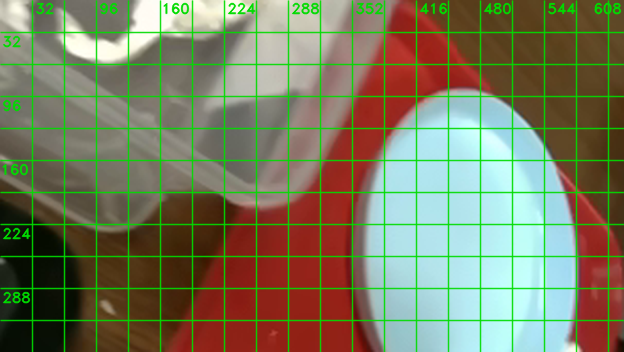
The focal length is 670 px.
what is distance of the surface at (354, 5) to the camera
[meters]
0.23 meters.
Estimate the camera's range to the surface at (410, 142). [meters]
0.37 meters.
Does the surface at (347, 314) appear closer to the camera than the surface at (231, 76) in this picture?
No.
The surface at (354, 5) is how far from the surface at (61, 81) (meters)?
0.11 meters.
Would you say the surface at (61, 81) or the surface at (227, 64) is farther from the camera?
The surface at (227, 64).
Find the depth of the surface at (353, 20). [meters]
0.23 meters.
